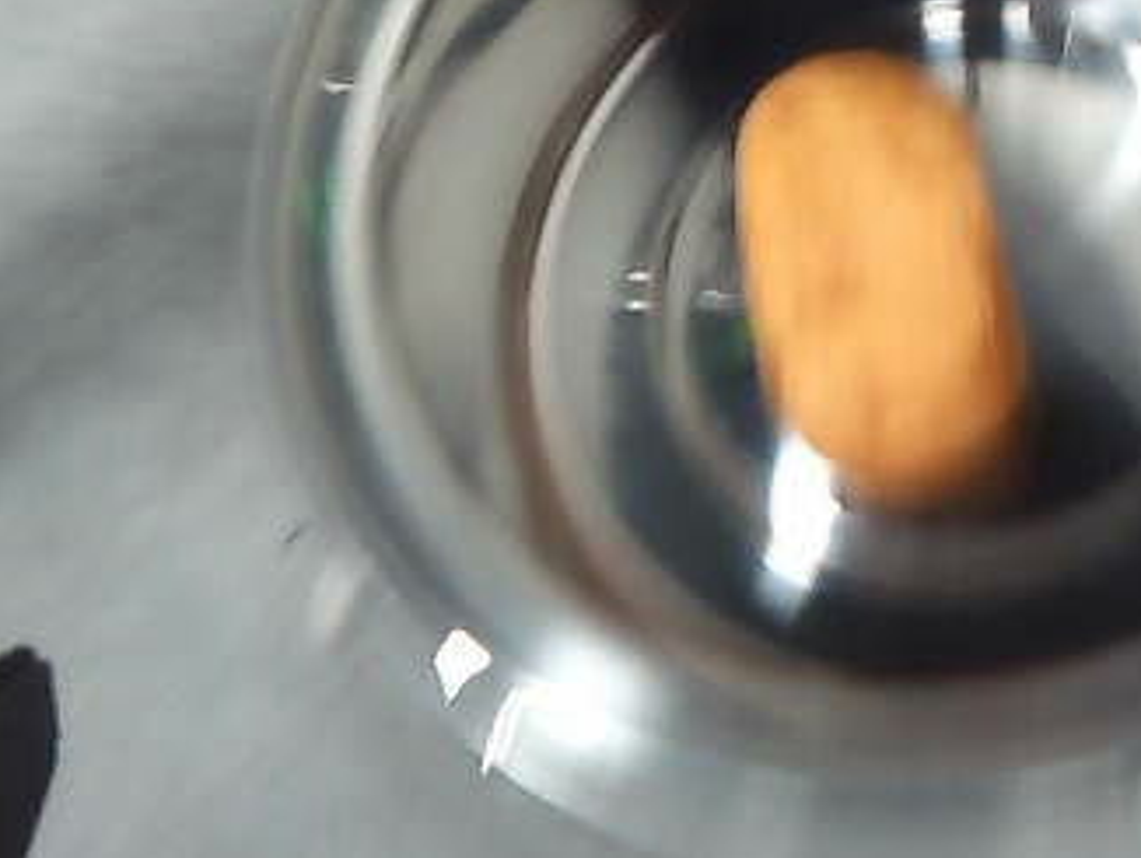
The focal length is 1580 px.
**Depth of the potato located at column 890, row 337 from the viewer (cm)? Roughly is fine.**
The depth is 30 cm.

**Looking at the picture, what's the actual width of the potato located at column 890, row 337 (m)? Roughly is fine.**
Roughly 0.05 m.

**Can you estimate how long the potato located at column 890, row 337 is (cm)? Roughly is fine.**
Around 10 cm, longest side.

